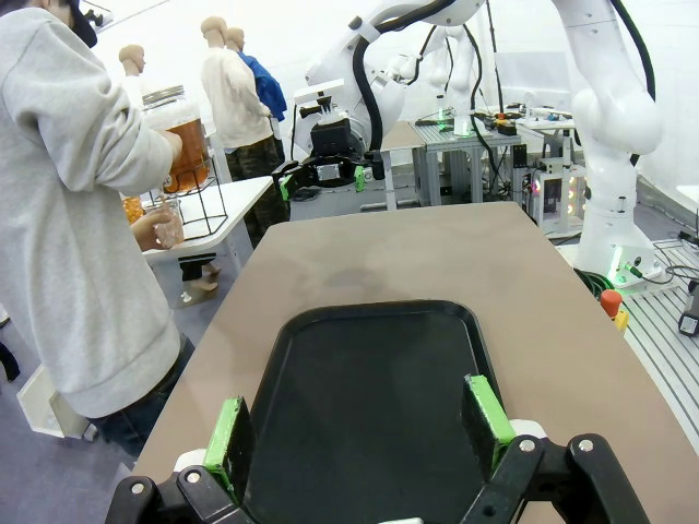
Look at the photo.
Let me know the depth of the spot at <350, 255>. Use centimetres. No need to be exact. 73
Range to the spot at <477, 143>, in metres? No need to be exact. 2.08
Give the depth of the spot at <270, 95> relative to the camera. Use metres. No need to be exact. 2.33
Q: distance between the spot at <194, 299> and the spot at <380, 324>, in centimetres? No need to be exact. 219
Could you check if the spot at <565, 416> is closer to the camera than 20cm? No
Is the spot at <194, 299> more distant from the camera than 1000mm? Yes
